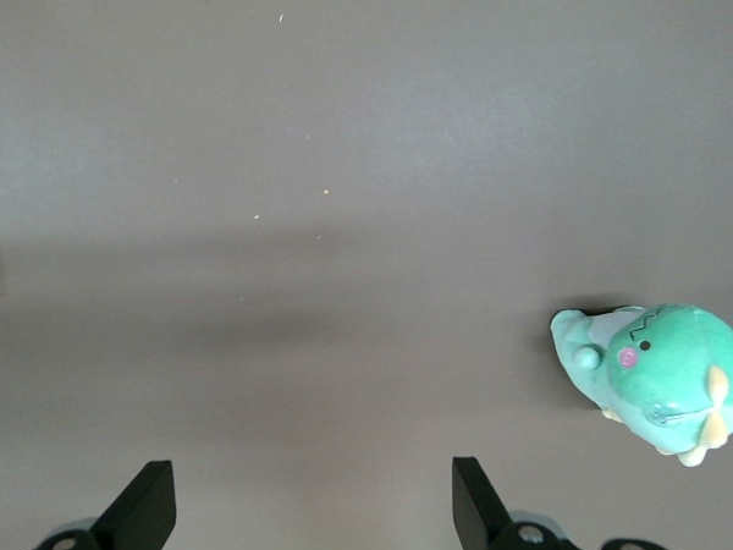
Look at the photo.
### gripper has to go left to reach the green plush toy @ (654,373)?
no

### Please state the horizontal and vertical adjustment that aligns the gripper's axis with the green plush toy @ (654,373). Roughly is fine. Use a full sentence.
In the gripper's frame, pointing the fingers straight at the green plush toy @ (654,373) calls for a shift of 26 centimeters right and 3 centimeters down.

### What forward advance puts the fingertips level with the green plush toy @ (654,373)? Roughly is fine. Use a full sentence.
Depth-wise, along the approach, the green plush toy @ (654,373) lies in front of the fingers by 21 centimeters.

